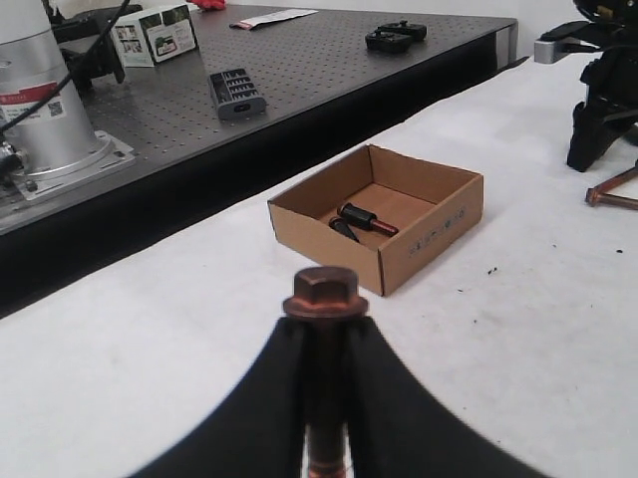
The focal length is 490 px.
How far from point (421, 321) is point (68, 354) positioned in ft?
0.967

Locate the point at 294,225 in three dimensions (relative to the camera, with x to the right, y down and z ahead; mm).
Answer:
(-24, 8, 470)

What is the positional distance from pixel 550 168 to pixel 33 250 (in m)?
0.569

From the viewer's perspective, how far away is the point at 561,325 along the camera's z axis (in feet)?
1.194

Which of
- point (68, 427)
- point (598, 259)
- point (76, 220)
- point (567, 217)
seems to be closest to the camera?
point (68, 427)

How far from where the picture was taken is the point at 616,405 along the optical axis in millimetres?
304

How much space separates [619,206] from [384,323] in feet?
0.879

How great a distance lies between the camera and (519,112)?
70.4cm

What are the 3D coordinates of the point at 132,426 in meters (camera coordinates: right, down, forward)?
(-0.130, 0.146, 0.346)

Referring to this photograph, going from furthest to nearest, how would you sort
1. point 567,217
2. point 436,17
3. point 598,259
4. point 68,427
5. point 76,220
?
point 436,17 → point 76,220 → point 567,217 → point 598,259 → point 68,427

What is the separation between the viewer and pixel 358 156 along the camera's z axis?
1.812ft

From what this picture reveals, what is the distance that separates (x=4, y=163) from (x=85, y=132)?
0.304 feet

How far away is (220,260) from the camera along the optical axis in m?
0.501

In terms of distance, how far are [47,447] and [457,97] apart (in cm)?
70.0

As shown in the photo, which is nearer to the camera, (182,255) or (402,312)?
(402,312)

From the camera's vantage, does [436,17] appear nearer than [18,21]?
No

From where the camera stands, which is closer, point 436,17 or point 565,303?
point 565,303

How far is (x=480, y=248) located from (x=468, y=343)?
4.65 inches

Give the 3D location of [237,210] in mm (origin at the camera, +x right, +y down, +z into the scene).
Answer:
(-97, -8, 582)

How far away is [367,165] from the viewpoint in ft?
1.849

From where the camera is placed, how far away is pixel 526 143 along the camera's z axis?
0.618m

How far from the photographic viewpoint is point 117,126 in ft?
2.415

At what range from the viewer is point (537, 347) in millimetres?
351
